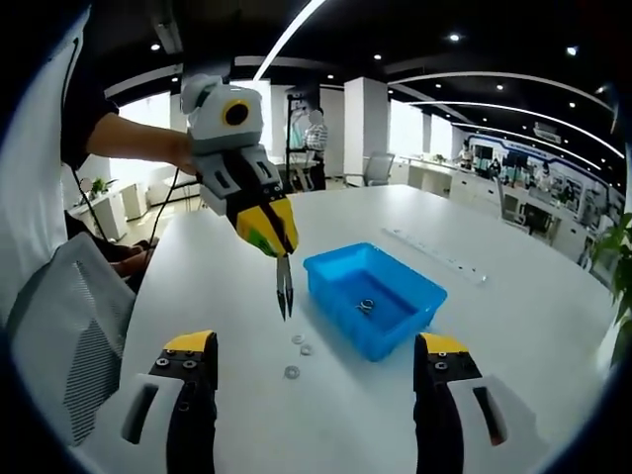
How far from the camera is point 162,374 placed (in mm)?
73

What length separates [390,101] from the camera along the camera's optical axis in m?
4.148

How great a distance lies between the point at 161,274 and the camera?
1.073ft

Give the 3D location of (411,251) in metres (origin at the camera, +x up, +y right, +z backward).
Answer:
(-0.031, 0.207, -0.418)

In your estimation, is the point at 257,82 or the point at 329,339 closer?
the point at 329,339

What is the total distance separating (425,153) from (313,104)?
4.198 meters

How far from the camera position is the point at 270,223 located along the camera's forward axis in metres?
0.167

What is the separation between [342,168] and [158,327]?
15.768ft

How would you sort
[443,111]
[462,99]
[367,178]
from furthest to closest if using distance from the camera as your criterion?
[443,111] → [462,99] → [367,178]

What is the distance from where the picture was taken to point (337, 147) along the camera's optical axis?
4.482 metres

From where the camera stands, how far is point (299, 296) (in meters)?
0.297

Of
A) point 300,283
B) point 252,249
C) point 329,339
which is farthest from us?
point 252,249

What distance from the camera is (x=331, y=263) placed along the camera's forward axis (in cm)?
31.4

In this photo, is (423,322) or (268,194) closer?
(268,194)

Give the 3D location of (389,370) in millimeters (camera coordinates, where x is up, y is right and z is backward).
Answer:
(-142, 78, -180)

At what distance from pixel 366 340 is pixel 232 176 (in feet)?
0.683

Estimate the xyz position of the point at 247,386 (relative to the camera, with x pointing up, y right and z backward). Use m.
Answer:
(-0.150, -0.069, -0.163)

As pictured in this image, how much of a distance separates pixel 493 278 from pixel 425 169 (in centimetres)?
302.5

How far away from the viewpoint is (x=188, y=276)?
0.329 metres

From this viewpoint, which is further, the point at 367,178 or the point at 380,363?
the point at 367,178

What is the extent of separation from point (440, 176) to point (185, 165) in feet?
11.560

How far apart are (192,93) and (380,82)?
15.752 feet

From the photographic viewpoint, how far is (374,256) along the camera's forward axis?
326 mm
